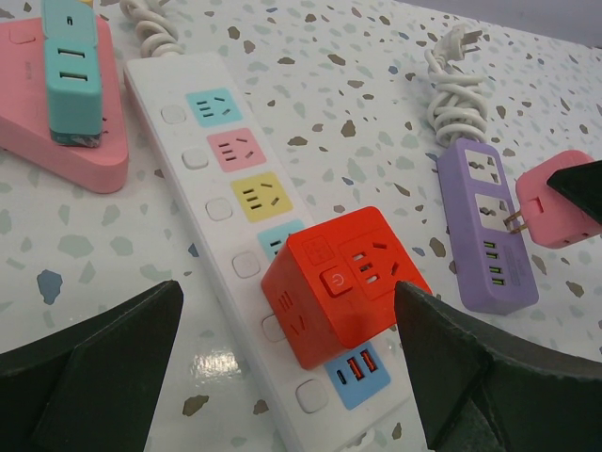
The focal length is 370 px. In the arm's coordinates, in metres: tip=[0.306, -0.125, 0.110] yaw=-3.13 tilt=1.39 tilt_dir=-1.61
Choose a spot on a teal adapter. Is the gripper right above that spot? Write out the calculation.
Teal adapter: pixel (73, 71)
Where the gripper would land: (257, 334)
Offset right in the image ≈ -0.117 m
Offset up in the image ≈ 0.118 m
Image right, in the arm's axes = (cos(yaw), sin(yaw)) = (cos(-3.13), sin(-3.13)) = (-1.000, -0.012)
Image up, in the arm's axes = (-sin(yaw), cos(yaw)) = (0.012, -1.000)
Move = offset right * image right + offset up * image up = -0.117 * (-1.000, -0.012) + 0.118 * (0.012, -1.000) = (0.118, -0.117) m
Target = tip + move = (0.306, -0.125) + (0.118, -0.117) = (0.424, -0.242) m
Distance to move = sqrt(0.118^2 + (-0.117)^2) = 0.166 m
Lined up (within 0.02 m)? 0.166 >= 0.02, so no
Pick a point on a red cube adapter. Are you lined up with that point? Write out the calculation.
Red cube adapter: pixel (334, 282)
Where the gripper would land: (257, 334)
Offset right in the image ≈ 0.024 m
Offset up in the image ≈ 0.009 m
Image right, in the arm's axes = (cos(yaw), sin(yaw)) = (cos(-3.13), sin(-3.13)) = (-1.000, -0.012)
Image up, in the arm's axes = (-sin(yaw), cos(yaw)) = (0.012, -1.000)
Move = offset right * image right + offset up * image up = 0.024 * (-1.000, -0.012) + 0.009 * (0.012, -1.000) = (-0.024, -0.009) m
Target = tip + move = (0.306, -0.125) + (-0.024, -0.009) = (0.282, -0.134) m
Distance to move = sqrt((-0.024)^2 + (-0.009)^2) = 0.026 m
Lined up (within 0.02 m)? 0.026 >= 0.02, so no
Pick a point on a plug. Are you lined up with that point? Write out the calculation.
Plug: pixel (562, 201)
Where the gripper would land: (257, 334)
Offset right in the image ≈ 0.207 m
Offset up in the image ≈ 0.097 m
Image right, in the arm's axes = (cos(yaw), sin(yaw)) = (cos(-3.13), sin(-3.13)) = (-1.000, -0.012)
Image up, in the arm's axes = (-sin(yaw), cos(yaw)) = (0.012, -1.000)
Move = offset right * image right + offset up * image up = 0.207 * (-1.000, -0.012) + 0.097 * (0.012, -1.000) = (-0.206, -0.099) m
Target = tip + move = (0.306, -0.125) + (-0.206, -0.099) = (0.100, -0.224) m
Distance to move = sqrt((-0.206)^2 + (-0.099)^2) = 0.229 m
Lined up (within 0.02 m)? 0.229 >= 0.02, so no
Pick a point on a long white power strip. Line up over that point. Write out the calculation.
Long white power strip: pixel (150, 85)
Where the gripper would land: (257, 334)
Offset right in the image ≈ -0.092 m
Offset up in the image ≈ 0.173 m
Image right, in the arm's axes = (cos(yaw), sin(yaw)) = (cos(-3.13), sin(-3.13)) = (-1.000, -0.012)
Image up, in the arm's axes = (-sin(yaw), cos(yaw)) = (0.012, -1.000)
Move = offset right * image right + offset up * image up = -0.092 * (-1.000, -0.012) + 0.173 * (0.012, -1.000) = (0.094, -0.172) m
Target = tip + move = (0.306, -0.125) + (0.094, -0.172) = (0.400, -0.297) m
Distance to move = sqrt(0.094^2 + (-0.172)^2) = 0.196 m
Lined up already (within 0.02 m)? 0.196 >= 0.02, so no
